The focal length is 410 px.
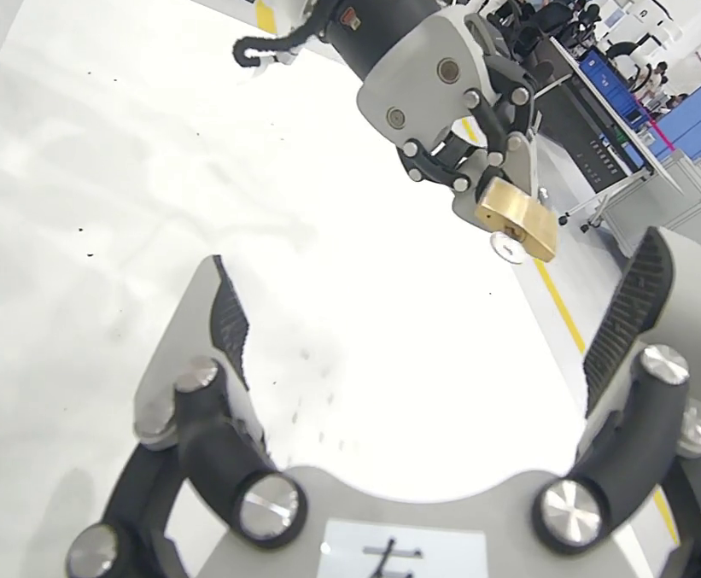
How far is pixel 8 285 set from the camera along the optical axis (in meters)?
0.278

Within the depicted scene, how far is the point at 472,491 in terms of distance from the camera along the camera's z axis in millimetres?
366

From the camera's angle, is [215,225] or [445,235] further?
[445,235]

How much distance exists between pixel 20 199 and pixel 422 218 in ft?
1.353

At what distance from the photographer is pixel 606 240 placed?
3.137 m

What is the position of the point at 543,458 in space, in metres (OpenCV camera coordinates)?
(0.205, 0.180, 0.425)

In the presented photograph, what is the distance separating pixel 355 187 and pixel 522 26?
14.558 feet

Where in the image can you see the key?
(508,247)

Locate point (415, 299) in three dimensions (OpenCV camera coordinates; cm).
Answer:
(7.6, 1.0, 45.3)

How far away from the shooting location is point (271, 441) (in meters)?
0.308

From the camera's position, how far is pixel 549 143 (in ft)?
12.227

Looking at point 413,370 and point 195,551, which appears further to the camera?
point 413,370

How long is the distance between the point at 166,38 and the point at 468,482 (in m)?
0.586

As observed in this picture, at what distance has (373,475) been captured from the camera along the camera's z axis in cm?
33.2

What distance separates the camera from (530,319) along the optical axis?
0.545 m

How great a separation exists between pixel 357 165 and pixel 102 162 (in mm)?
289

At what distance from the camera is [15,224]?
11.71 inches

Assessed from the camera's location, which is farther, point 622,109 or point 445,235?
point 622,109
